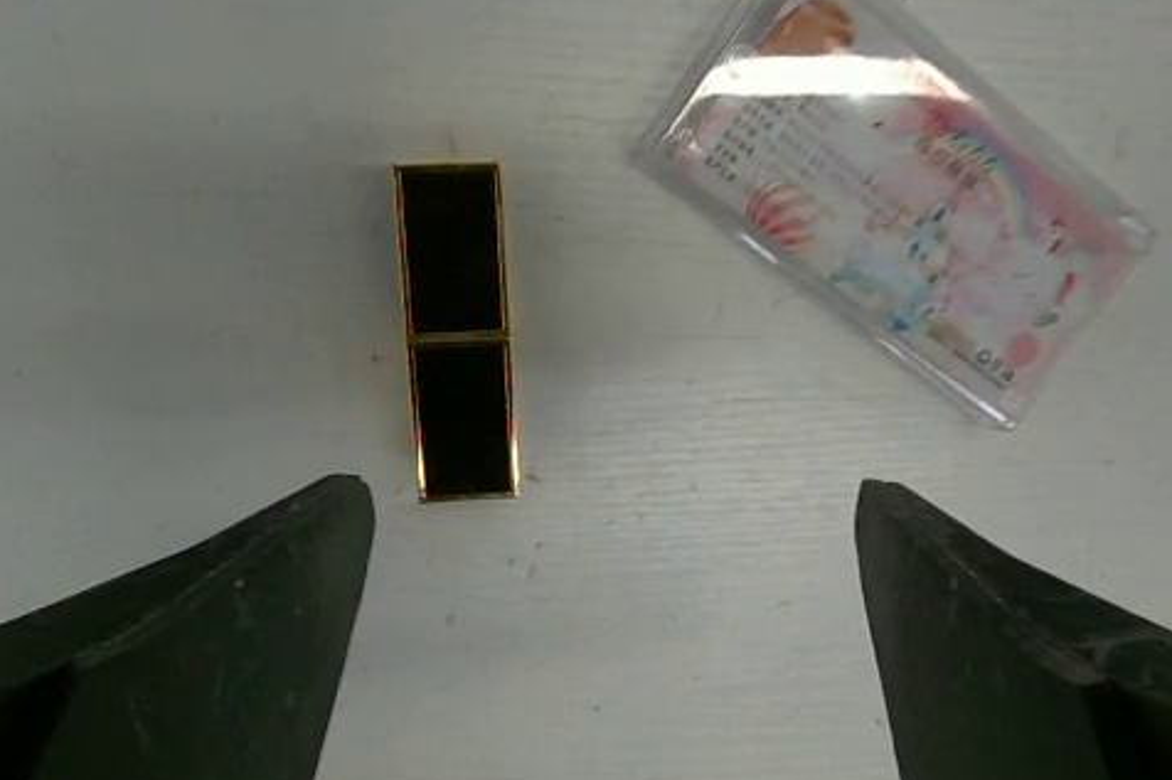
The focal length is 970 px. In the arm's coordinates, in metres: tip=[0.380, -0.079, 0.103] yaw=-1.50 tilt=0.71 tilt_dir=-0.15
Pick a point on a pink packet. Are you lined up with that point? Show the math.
Pink packet: at (897, 247)
Spot straight below the gripper: (557, 387)
Gap right in the image ≈ 0.079 m
Gap up in the image ≈ 0.035 m
Image right, in the arm's axes = (cos(yaw), sin(yaw)) = (cos(-1.50), sin(-1.50)) = (0.071, -0.997)
Image up, in the arm's axes = (-sin(yaw), cos(yaw)) = (0.997, 0.071)
Move = gap right × image right + gap up × image up = 0.079 × (0.071, -0.997) + 0.035 × (0.997, 0.071) = (0.041, -0.076) m
Target = tip + move = (0.380, -0.079) + (0.041, -0.076) = (0.421, -0.155) m
Length of the move = √(0.041² + (-0.076)²) = 0.086 m
Lined up (within 0.02 m)? 0.086 ≥ 0.02, so no
